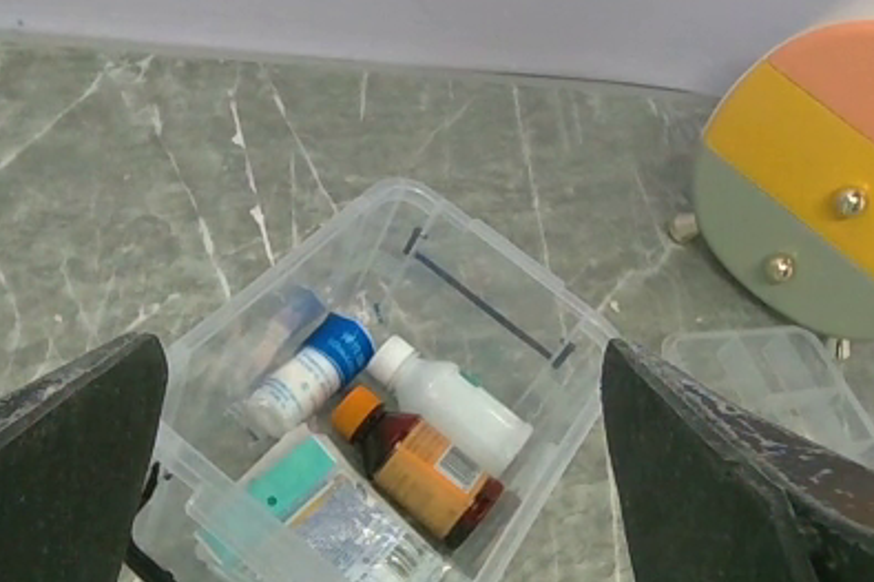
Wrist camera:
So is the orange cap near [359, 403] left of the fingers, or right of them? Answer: It's left for the orange cap near [359, 403].
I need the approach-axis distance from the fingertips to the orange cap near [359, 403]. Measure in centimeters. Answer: Around 16.5 centimeters to go.
